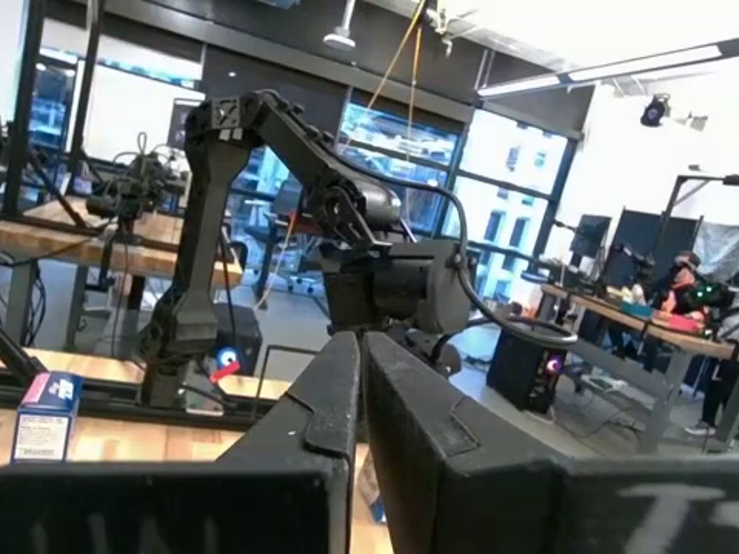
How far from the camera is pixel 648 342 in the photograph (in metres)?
3.297

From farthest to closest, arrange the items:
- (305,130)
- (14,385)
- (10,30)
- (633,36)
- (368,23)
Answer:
(368,23), (633,36), (10,30), (14,385), (305,130)

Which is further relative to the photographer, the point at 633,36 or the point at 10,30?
the point at 633,36

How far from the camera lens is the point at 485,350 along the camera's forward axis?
4.223m

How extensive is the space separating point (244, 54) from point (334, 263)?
156.75 inches

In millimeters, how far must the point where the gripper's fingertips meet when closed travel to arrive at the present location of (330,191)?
357

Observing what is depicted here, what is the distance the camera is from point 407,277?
419mm

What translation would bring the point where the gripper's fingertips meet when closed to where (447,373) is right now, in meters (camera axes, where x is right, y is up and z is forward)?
(0.073, -0.074, 0.380)

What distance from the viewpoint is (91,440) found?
567mm

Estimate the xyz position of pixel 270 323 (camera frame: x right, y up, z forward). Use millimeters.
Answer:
(-729, -340, 3609)

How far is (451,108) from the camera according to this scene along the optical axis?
455.8 cm

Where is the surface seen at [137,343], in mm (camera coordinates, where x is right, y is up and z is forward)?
(-311, -90, 646)

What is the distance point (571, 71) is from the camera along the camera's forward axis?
13.835 ft

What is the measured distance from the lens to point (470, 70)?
4543 millimetres

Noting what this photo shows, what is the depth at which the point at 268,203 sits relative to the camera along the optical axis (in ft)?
12.910

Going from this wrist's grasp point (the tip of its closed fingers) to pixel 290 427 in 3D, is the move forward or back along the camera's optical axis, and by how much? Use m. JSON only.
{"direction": "back", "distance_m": 0.045}

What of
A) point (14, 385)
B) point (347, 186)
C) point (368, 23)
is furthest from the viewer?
point (368, 23)

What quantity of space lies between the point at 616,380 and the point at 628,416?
35.4cm

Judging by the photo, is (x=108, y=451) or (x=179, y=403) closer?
(x=108, y=451)

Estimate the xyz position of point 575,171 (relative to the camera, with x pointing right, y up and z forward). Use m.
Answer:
(1.953, 1.013, 4.991)

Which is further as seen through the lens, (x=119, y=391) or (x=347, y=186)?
(x=119, y=391)

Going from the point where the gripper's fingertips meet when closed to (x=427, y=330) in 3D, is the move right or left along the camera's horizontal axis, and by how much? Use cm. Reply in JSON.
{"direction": "right", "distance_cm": 4.6}

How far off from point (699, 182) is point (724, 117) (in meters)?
0.818

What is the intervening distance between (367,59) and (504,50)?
1214 mm

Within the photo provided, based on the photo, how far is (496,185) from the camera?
15.798 ft

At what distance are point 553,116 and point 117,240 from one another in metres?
4.347

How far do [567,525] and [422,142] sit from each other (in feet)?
15.511
